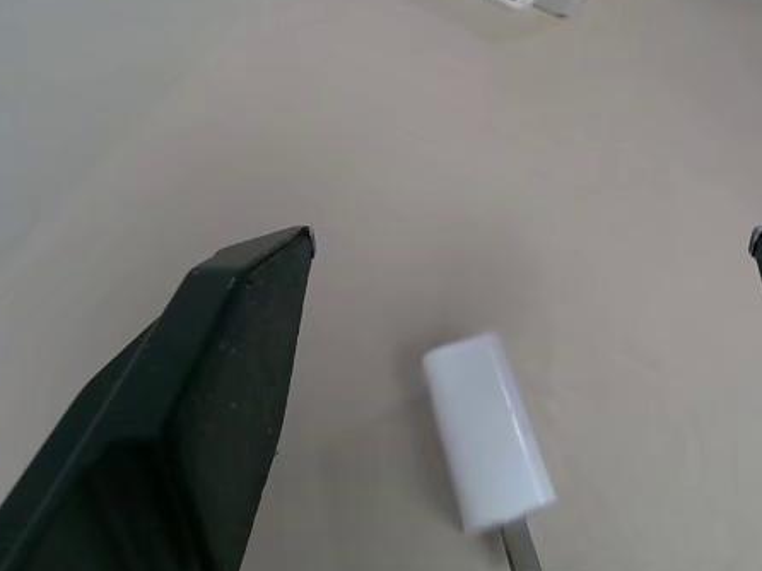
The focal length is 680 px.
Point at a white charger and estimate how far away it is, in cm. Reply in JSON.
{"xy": [489, 435], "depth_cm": 17.7}
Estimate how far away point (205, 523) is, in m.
0.065
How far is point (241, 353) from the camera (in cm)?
7.3
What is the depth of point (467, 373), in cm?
18.5
